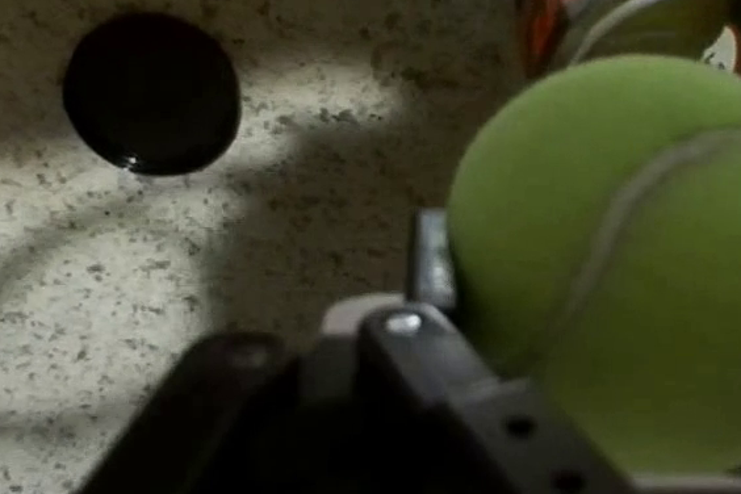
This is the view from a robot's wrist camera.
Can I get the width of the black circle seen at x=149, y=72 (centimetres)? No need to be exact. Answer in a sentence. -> The width of the black circle seen at x=149, y=72 is 8 cm.
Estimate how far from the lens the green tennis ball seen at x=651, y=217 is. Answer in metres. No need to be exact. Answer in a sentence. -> Seen from the camera, the green tennis ball seen at x=651, y=217 lies at a depth of 0.14 m.
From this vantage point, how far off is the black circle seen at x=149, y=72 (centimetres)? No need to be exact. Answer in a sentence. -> In this image, the depth of the black circle seen at x=149, y=72 is roughly 43 cm.
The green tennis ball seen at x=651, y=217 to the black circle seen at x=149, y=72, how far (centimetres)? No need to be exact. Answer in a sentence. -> The direct distance between the green tennis ball seen at x=651, y=217 and the black circle seen at x=149, y=72 works out to 34 cm.
